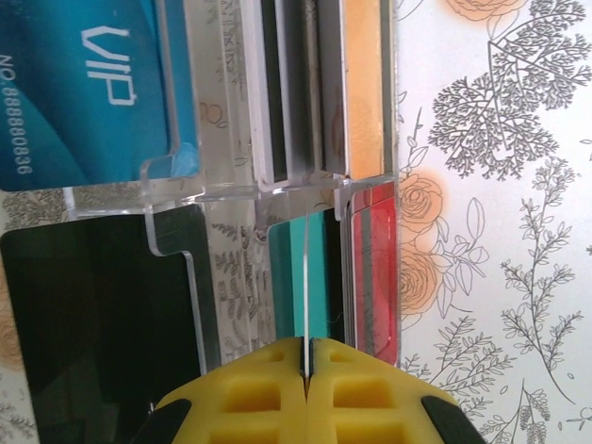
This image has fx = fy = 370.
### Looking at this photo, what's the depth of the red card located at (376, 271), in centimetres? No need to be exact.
Approx. 15 cm

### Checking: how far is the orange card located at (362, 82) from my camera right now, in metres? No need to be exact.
Approx. 0.14 m

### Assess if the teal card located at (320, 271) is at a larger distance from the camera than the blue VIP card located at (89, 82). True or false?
True

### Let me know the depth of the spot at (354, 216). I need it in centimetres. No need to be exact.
Approx. 14 cm

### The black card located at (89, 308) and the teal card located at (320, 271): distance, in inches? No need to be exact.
Approx. 3 in

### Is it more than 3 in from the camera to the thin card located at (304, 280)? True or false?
True

